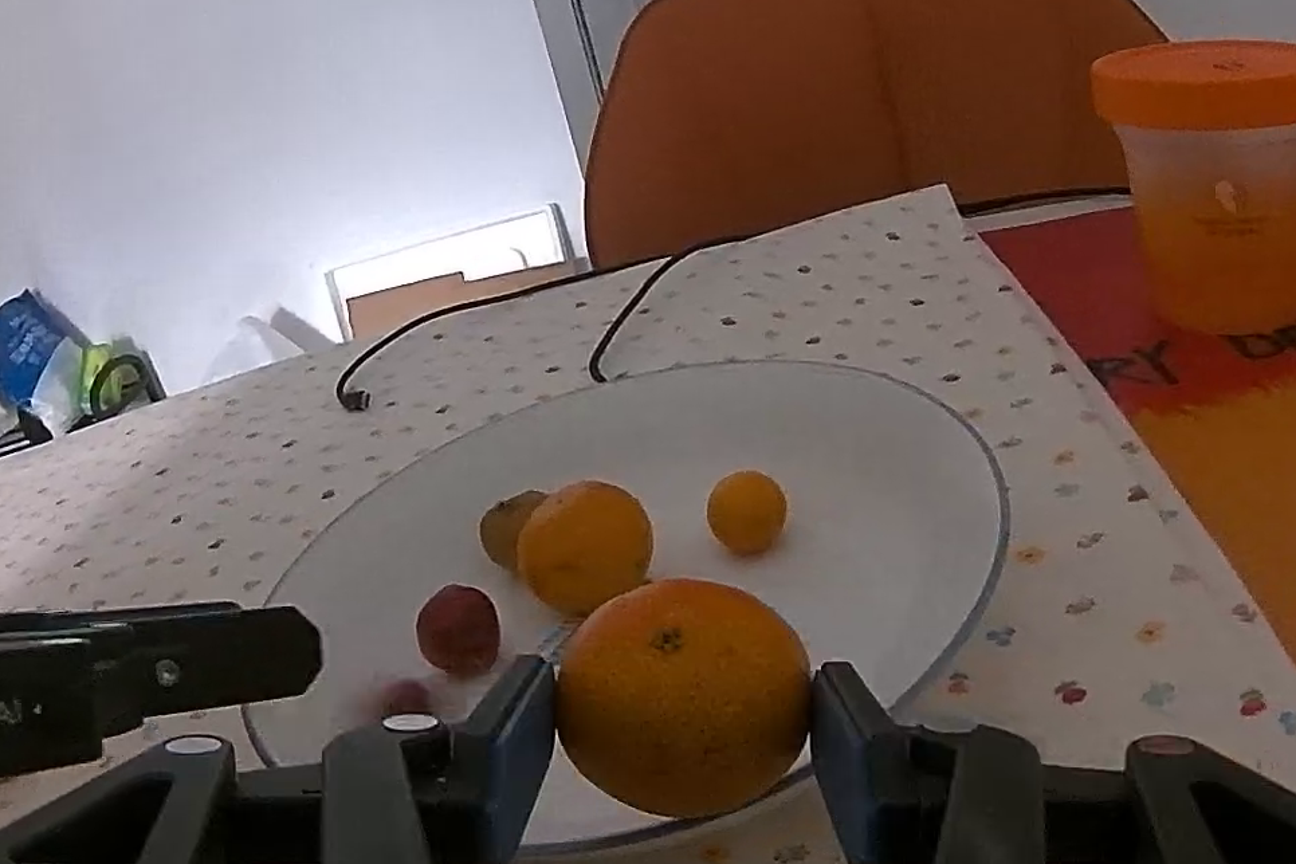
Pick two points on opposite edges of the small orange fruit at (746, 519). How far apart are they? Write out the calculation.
Physical size ≈ 2.5 cm
Endpoints: (746, 471), (746, 556)
Size in the image = 556 - 471 = 85 px
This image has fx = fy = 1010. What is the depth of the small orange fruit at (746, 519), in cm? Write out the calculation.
Distance from the camera = focal length * physical size / size in the image = 1010 * 2.5 / 85 = 29.7 cm
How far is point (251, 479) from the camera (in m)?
0.458
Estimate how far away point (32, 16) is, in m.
1.571
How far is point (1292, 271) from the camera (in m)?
0.347
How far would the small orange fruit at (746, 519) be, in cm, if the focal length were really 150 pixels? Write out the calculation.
Distance from the camera = focal length * physical size / size in the image = 150 * 2.5 / 85 = 4.4 cm
